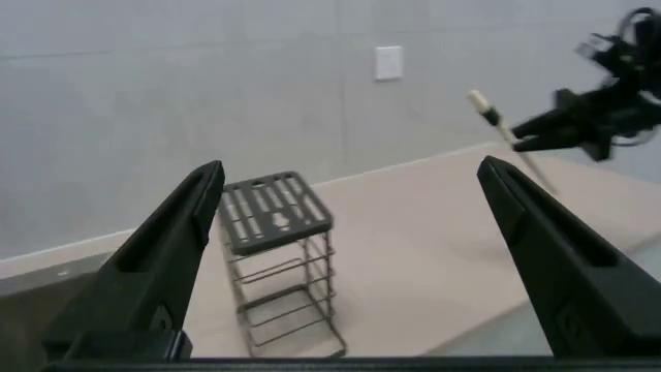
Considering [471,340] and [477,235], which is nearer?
[471,340]

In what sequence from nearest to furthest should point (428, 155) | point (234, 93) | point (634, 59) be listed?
1. point (634, 59)
2. point (234, 93)
3. point (428, 155)

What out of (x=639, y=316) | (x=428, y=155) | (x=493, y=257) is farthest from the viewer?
(x=428, y=155)

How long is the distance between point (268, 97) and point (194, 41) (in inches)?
7.99

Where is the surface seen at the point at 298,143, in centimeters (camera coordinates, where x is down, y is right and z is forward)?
(-13.5, -7.7, 93.2)

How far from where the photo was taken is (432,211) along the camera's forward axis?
791 millimetres

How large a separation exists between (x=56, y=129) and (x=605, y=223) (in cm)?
116.9

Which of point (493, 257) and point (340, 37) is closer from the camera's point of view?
point (493, 257)

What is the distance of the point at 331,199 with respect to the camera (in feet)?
2.91

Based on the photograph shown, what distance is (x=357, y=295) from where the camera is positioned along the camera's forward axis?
0.55 m

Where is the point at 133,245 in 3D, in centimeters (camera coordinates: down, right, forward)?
(1.3, -4.9, 8.5)

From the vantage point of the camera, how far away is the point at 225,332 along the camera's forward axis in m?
0.49

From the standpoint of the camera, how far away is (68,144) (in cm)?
69.8

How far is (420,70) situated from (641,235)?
0.66 metres

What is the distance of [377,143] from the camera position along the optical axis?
41.41 inches

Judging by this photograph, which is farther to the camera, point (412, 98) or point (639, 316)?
point (412, 98)

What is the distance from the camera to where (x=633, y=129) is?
436 millimetres

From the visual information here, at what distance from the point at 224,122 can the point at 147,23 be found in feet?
0.83

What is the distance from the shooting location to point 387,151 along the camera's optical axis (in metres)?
1.08

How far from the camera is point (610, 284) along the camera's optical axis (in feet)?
0.24

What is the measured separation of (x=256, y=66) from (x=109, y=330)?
826 millimetres

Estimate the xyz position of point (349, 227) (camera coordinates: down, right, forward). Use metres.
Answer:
(0.079, 0.050, 0.743)

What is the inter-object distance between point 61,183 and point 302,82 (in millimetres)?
589
